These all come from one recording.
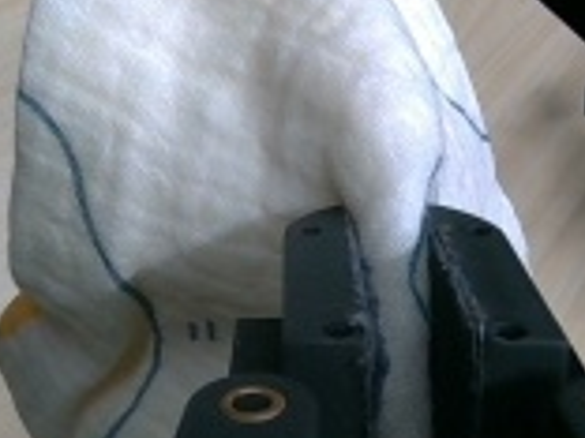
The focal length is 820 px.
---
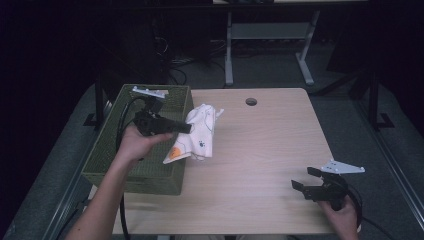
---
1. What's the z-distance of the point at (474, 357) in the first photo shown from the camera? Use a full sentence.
The estimated depth of the point at (474, 357) in the first photo shown from the camera is 78 millimeters.
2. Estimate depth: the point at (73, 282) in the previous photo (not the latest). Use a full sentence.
The image puts the point at (73, 282) in the previous photo (not the latest) at a depth of 126 millimeters.
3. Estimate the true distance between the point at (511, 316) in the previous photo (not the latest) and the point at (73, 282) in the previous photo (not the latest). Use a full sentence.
The vector from the point at (511, 316) in the previous photo (not the latest) to the point at (73, 282) in the previous photo (not the latest) has a length of 72 millimeters.
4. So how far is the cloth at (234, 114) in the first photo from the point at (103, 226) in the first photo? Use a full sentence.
Measured point to point, the cloth at (234, 114) in the first photo and the point at (103, 226) in the first photo are 26 millimeters apart.
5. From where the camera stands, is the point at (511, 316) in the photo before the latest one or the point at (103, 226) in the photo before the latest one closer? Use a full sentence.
Of the point at (511, 316) in the photo before the latest one and the point at (103, 226) in the photo before the latest one, the camera is closer to the point at (511, 316) in the photo before the latest one.
